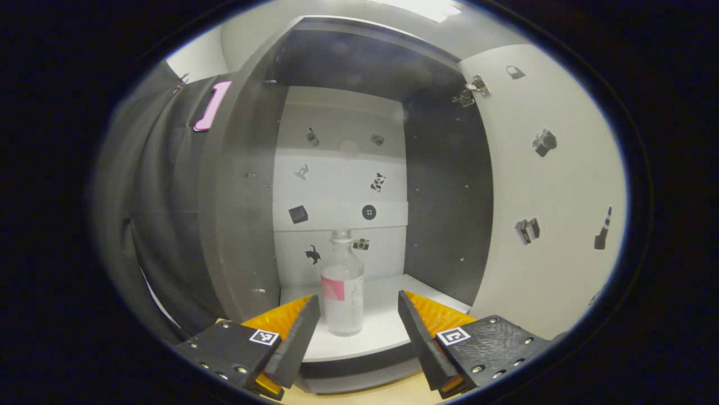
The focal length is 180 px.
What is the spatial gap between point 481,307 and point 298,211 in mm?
470

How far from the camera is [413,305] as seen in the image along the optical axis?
0.371ft

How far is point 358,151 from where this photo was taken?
0.466 m

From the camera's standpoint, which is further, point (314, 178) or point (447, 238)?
point (314, 178)

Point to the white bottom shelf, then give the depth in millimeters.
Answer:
[382, 331], 237 millimeters

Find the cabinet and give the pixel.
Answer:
(236, 225)

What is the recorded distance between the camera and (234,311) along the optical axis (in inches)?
3.69

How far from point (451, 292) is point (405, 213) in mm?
287

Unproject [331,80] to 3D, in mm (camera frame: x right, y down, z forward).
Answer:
(-73, -376, 363)

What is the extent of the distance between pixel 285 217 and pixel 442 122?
455mm

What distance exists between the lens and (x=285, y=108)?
1.281 ft

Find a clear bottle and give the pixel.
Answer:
(343,284)

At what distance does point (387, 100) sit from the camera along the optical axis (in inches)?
19.04

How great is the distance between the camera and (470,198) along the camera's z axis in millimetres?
302

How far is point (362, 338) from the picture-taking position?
0.714 feet

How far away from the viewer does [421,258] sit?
0.449 m

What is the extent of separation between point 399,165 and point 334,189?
0.212 meters

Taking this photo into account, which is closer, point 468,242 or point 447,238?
point 468,242

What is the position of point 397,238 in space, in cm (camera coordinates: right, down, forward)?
(11.4, 11.3, 51.0)

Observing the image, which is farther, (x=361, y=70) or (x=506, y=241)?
(x=361, y=70)
